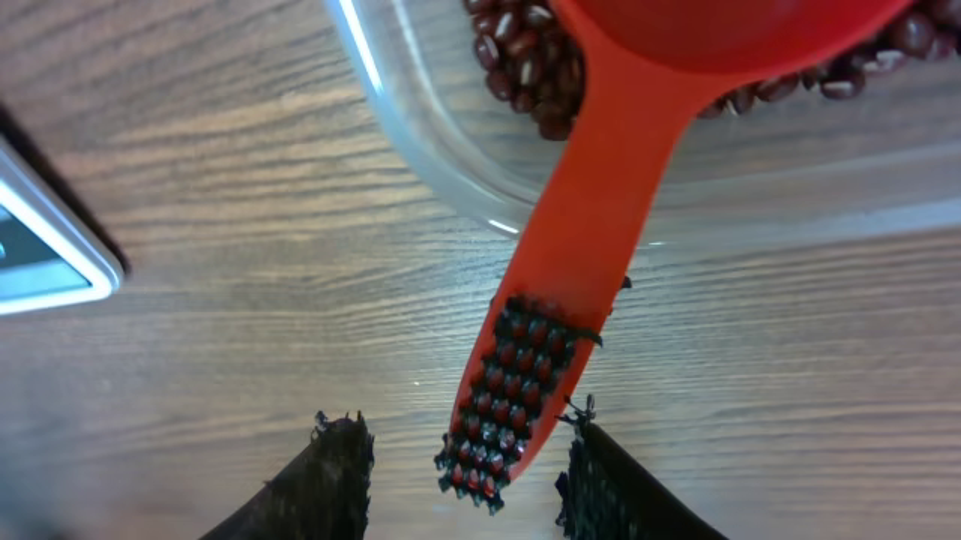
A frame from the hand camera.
(1) Side of the scoop at x=568, y=264 with respect to the end effector: left or right?
A. left
B. right
Solution: B
(2) Determine, in the wrist camera frame, whether the TCP must shift up or down to point straight at the scoop at x=568, y=264.
A. up
B. down
Solution: A
